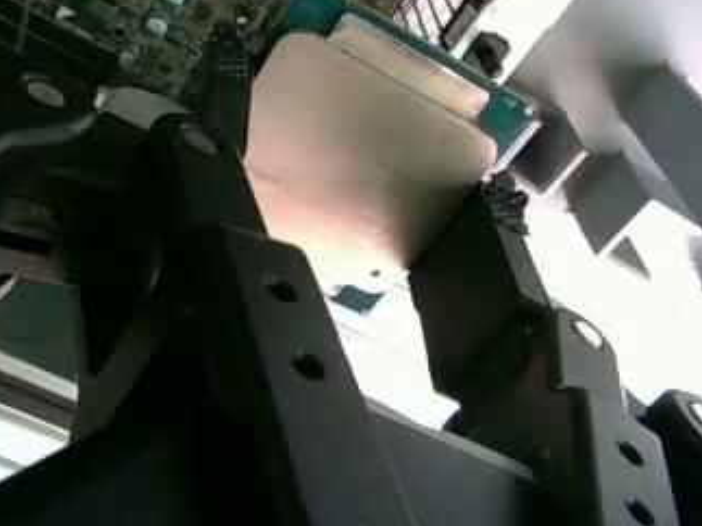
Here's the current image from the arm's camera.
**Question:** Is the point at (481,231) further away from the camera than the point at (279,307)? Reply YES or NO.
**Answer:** YES

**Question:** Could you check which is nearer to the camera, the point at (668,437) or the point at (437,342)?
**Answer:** point at (668,437)

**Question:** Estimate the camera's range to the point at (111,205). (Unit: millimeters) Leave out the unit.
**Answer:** 105

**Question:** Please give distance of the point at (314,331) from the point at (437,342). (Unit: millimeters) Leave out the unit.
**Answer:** 63

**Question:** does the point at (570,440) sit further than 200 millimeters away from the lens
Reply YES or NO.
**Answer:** NO

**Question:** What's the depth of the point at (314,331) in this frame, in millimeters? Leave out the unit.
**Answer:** 83

